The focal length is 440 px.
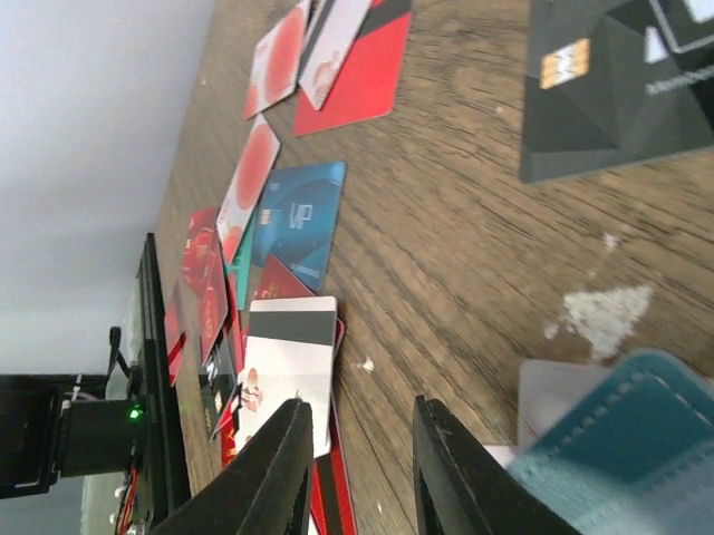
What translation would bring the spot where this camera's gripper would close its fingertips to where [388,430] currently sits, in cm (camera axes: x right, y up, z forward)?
(0.9, -1.5, 3.7)

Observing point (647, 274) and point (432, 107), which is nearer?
point (647, 274)

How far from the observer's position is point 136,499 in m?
0.359

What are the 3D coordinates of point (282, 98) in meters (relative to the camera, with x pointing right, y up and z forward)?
(-0.041, 0.096, 0.246)

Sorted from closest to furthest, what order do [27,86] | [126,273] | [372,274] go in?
1. [372,274]
2. [27,86]
3. [126,273]

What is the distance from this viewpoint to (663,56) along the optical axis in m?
0.083

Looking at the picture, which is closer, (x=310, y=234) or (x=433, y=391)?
(x=433, y=391)

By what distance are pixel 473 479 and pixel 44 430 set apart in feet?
1.300

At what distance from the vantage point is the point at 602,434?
7.0 centimetres

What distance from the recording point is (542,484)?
0.077m

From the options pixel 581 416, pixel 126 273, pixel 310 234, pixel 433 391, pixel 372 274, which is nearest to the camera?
pixel 581 416

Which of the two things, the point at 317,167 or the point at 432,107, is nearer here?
the point at 432,107

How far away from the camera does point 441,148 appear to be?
131 millimetres

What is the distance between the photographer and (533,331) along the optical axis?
9.7 centimetres

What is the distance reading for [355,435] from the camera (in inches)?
5.75

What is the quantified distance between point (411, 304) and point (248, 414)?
12.4cm

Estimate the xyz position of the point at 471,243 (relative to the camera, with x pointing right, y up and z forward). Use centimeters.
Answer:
(3.1, 0.6, 11.6)

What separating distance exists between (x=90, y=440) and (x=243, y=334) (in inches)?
8.64

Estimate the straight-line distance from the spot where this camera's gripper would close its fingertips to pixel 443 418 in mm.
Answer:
22

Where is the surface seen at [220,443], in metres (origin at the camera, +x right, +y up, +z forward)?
(-0.078, -0.102, 0.250)

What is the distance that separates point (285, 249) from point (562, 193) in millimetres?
142

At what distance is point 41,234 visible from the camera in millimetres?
567

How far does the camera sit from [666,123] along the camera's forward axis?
80 millimetres

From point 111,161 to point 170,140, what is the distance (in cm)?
7.7

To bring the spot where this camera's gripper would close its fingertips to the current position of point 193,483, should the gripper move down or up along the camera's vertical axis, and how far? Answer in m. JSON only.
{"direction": "down", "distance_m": 0.107}

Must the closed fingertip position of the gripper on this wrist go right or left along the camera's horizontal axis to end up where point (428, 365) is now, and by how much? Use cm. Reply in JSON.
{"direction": "right", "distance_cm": 1.9}

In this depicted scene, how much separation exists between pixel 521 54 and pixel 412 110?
42 mm
